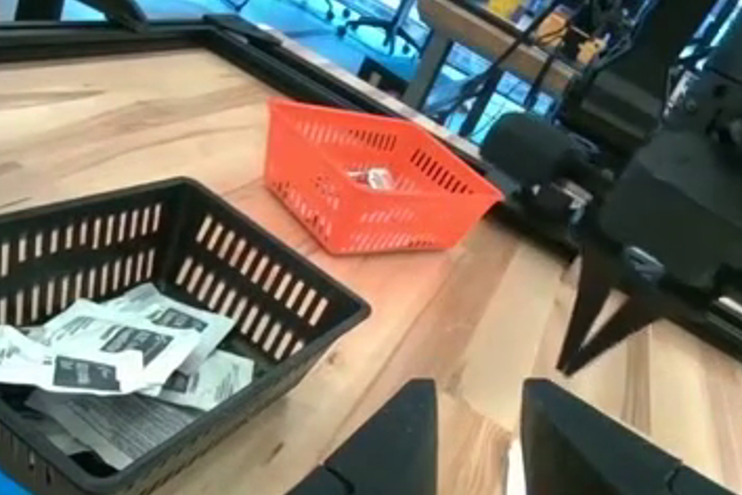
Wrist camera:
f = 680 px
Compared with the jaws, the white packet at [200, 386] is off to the left.
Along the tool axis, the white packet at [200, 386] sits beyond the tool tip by 0.159 m.
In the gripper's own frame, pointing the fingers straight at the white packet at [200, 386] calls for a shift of 0.104 m to the left and 0.078 m down.
